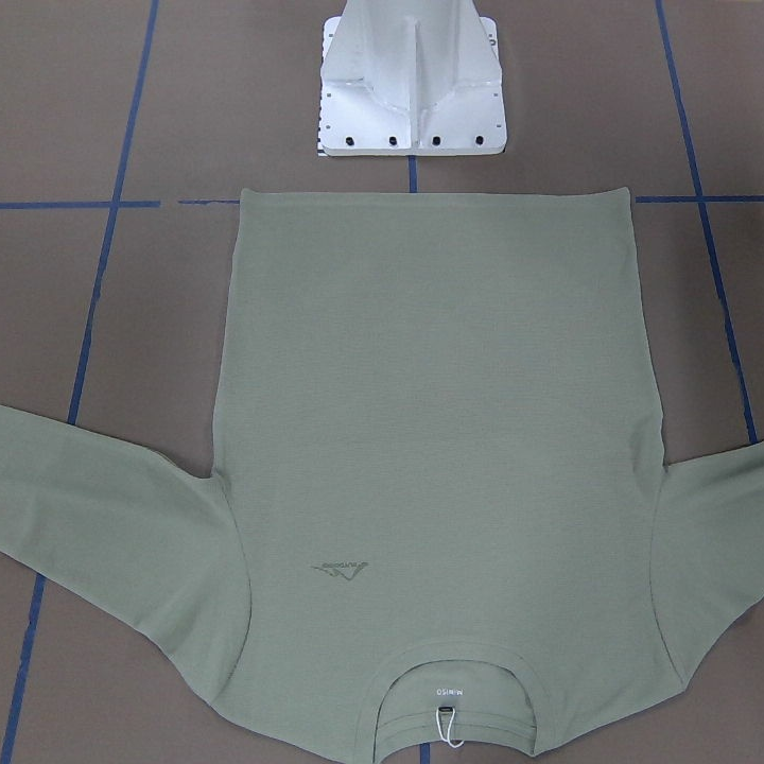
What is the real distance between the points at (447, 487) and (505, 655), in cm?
19.0
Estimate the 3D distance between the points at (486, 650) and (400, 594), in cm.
10.7
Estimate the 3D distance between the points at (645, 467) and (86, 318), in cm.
69.6
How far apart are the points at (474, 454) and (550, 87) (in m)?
0.595
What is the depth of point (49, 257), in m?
0.934
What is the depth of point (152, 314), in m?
0.908
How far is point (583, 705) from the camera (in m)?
0.737
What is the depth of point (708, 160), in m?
1.058
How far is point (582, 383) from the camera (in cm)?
89.3
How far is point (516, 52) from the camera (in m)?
1.122
